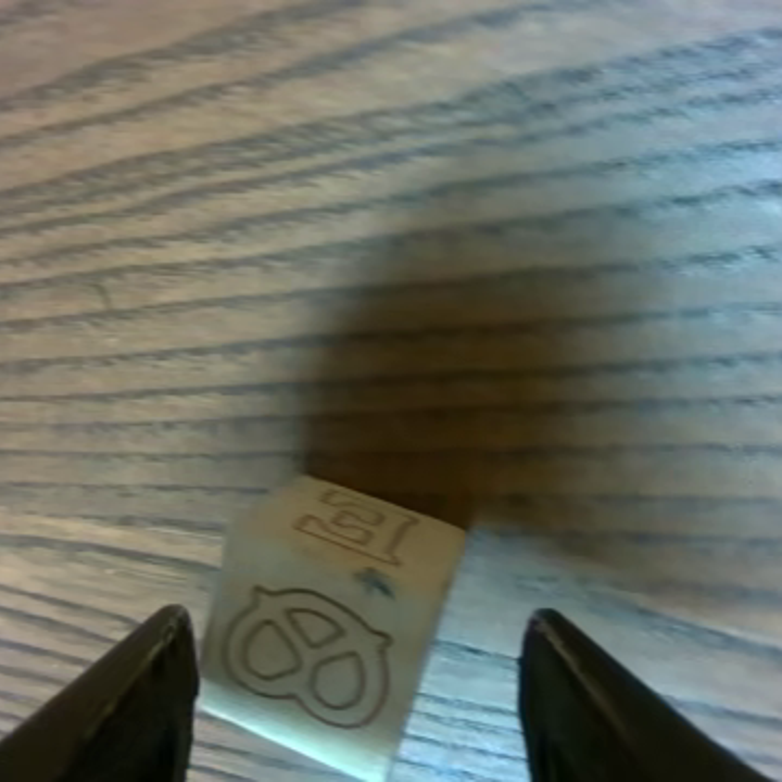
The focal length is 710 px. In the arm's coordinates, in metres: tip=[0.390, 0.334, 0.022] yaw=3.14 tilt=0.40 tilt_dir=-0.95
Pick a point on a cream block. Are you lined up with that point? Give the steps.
Cream block: pixel (326, 631)
Going straight down, the gripper lands at: (353, 646)
Gap right in the picture ≈ -0.003 m
Gap up in the picture ≈ 0.004 m
Picture right, in the arm's axes = (cos(yaw), sin(yaw)) = (cos(3.14), sin(3.14)) = (-1.000, 0.002)
Picture up, in the arm's axes = (-sin(yaw), cos(yaw)) = (-0.002, -1.000)
Move = gap right · picture right + gap up · picture up = -0.003 · (-1.000, 0.002) + 0.004 · (-0.002, -1.000) = (0.003, -0.004) m
New position = tip + move = (0.390, 0.334) + (0.003, -0.004) = (0.393, 0.330) m
Distance to move = √(0.003² + (-0.004)²) = 0.005 m
Lined up (within 0.02 m)? 0.005 < 0.02, so yes
